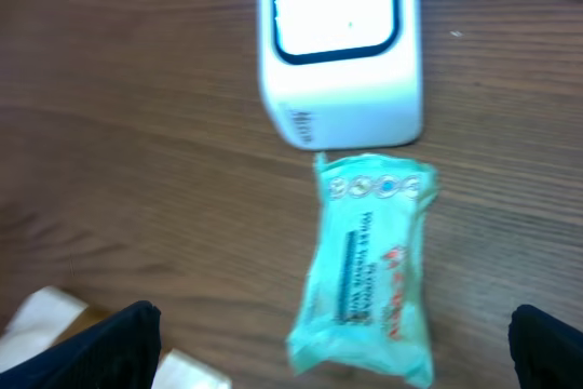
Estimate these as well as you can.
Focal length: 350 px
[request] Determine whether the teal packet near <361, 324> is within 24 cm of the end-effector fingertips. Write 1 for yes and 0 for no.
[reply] 1
